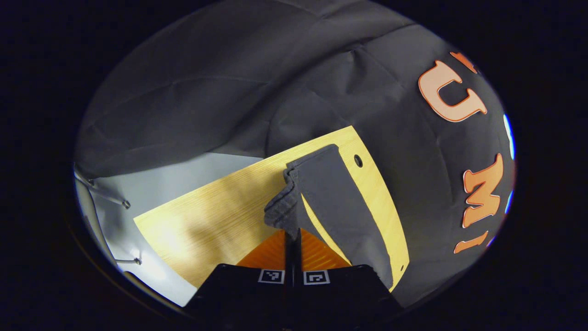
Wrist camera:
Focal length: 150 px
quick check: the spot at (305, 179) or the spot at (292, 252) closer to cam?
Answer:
spot at (292, 252)
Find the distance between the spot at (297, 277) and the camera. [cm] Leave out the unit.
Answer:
6.2
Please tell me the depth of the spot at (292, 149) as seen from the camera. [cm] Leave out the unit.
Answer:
35.7
